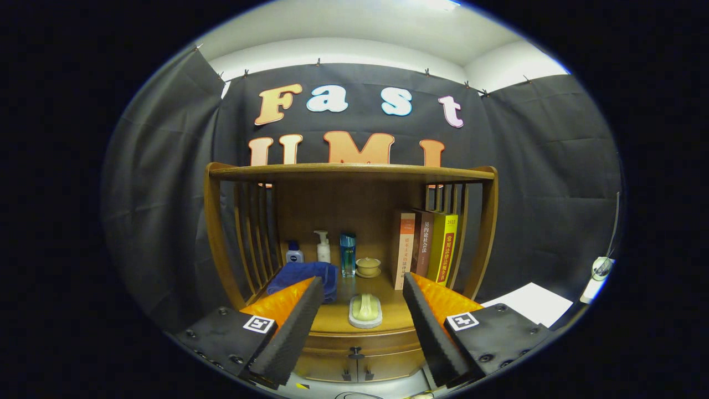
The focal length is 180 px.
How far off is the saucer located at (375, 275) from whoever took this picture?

around 59.2 cm

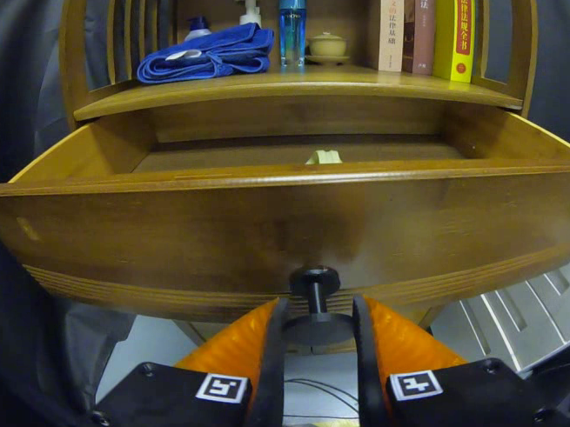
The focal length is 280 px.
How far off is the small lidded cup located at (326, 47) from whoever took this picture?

around 43.9 cm

